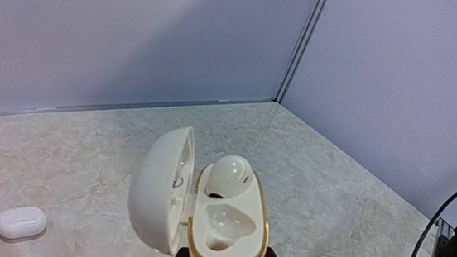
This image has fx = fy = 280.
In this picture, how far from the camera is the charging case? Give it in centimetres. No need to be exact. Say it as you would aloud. Eight centimetres.
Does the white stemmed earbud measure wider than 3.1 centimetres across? No.
